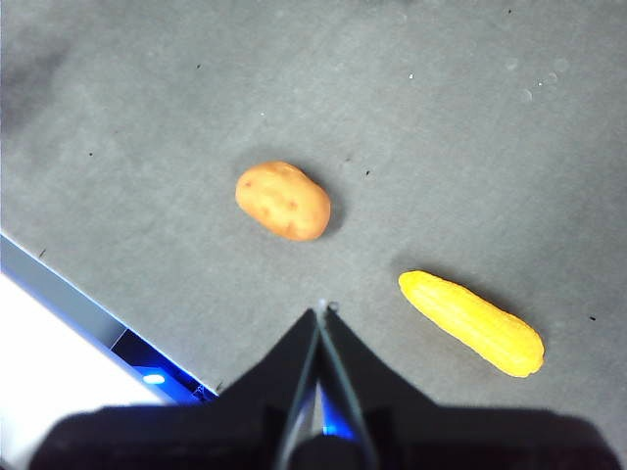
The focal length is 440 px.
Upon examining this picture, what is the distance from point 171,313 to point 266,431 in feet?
1.276

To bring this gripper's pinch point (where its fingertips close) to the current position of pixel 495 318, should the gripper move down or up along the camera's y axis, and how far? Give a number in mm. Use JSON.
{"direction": "down", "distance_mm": 42}

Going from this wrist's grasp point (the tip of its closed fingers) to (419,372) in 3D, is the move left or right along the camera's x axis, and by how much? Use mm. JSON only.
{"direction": "right", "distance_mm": 88}

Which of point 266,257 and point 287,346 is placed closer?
point 287,346

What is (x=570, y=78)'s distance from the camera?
0.458m

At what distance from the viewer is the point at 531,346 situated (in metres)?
0.367

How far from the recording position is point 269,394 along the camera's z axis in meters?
0.082

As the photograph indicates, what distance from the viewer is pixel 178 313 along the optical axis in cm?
41.9

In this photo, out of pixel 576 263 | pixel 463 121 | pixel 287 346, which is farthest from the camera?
pixel 463 121

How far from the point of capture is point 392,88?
1.513ft

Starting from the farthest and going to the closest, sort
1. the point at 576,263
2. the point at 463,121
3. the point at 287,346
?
the point at 463,121, the point at 576,263, the point at 287,346

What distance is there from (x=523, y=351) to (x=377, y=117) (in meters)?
0.258

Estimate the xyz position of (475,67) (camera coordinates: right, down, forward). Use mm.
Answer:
(161, -174, 464)

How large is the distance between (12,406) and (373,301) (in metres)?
0.345

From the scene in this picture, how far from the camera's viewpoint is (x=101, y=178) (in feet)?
1.469

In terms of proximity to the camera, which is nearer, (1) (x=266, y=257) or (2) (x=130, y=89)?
(1) (x=266, y=257)

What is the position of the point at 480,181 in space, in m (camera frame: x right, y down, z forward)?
(0.157, -0.051, 0.438)

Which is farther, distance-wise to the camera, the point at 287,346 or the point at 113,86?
the point at 113,86

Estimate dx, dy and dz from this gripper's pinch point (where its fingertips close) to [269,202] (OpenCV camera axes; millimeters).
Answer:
(-46, -57, 262)

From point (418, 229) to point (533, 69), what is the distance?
0.212m

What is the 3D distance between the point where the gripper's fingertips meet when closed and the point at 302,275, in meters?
0.301

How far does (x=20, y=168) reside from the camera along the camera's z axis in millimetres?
452

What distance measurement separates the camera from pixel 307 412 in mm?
104

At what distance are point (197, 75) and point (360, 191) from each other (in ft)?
0.698

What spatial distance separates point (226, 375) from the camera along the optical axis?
0.406 meters

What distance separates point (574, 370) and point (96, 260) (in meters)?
0.457

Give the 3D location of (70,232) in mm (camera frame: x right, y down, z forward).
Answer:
(-247, -1, 437)
